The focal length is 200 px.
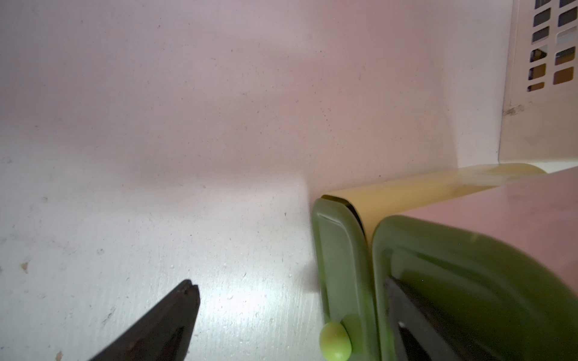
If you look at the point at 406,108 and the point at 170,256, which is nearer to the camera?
the point at 170,256

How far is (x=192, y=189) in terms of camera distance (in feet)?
0.514

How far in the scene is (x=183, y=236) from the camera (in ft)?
0.511

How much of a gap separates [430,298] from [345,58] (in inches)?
7.48

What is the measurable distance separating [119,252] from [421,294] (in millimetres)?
186

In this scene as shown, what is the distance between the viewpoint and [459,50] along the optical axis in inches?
9.45

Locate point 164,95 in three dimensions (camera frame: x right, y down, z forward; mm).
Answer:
(-93, -57, 150)

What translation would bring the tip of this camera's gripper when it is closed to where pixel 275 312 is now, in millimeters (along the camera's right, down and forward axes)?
(-13, 61, 84)

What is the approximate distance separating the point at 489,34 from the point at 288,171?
1.028 feet

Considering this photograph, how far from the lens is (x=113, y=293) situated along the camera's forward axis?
0.470 ft

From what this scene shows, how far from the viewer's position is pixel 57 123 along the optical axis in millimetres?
132

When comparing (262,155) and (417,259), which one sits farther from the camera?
(262,155)

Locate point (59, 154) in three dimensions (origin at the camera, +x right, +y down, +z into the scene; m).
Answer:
(-0.152, -0.014, 0.133)

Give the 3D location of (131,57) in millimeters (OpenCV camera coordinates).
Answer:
(-113, -80, 143)

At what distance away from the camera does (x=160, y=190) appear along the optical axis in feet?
0.493

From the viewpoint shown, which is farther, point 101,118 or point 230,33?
point 230,33

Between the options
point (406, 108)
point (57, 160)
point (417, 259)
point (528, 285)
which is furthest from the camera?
point (406, 108)

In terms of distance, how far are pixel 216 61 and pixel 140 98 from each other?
61mm

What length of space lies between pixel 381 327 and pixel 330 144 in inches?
5.27

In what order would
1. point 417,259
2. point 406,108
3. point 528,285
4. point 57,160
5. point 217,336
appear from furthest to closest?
point 406,108 → point 217,336 → point 57,160 → point 417,259 → point 528,285

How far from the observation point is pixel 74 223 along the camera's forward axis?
0.136 m

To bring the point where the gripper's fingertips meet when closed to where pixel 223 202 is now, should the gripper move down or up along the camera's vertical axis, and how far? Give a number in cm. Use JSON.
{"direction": "up", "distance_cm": 3.1}

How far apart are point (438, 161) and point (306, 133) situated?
6.53 inches

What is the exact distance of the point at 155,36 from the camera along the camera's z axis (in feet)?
0.483

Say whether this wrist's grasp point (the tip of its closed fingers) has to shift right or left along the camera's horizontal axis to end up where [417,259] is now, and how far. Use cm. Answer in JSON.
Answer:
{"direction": "right", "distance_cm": 5.3}

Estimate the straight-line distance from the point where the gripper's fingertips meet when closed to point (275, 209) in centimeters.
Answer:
8.6

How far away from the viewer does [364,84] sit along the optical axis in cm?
20.1
